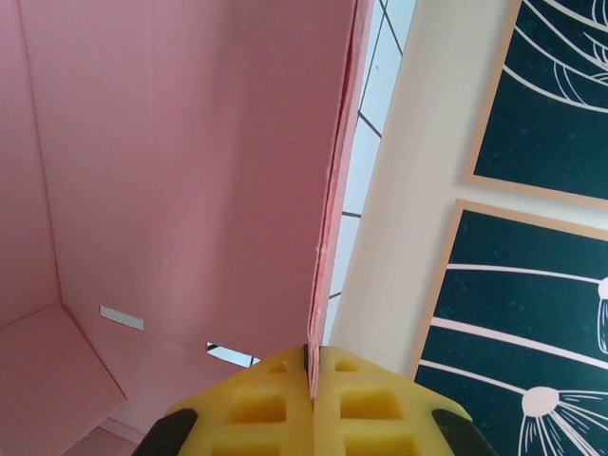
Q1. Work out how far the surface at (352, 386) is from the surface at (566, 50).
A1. 50.4 centimetres

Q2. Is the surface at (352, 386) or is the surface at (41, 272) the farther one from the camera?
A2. That's the surface at (41, 272).

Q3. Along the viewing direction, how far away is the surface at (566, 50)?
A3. I'd say 41.6 centimetres.

